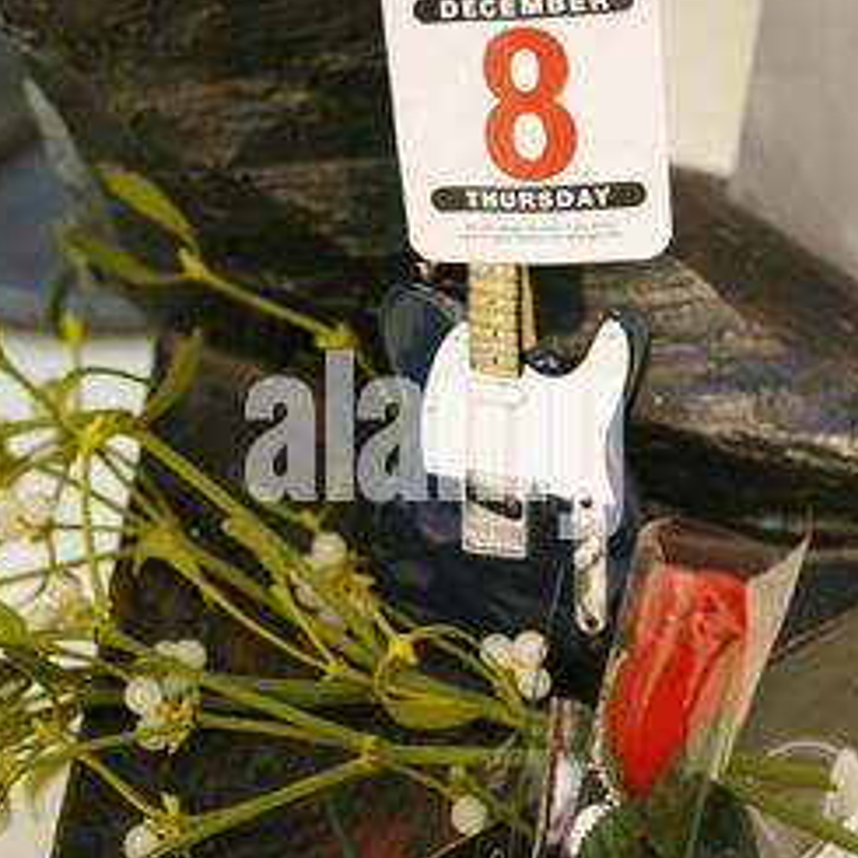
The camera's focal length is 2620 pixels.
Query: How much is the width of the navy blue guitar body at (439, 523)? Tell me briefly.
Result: It's about 72 millimeters across.
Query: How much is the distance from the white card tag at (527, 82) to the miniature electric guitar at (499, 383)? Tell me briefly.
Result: I'd say 86 millimeters.
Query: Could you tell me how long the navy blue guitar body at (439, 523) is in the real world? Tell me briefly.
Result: 116 millimeters.
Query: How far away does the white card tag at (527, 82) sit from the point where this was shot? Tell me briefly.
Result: The camera is 645 millimeters from the white card tag at (527, 82).
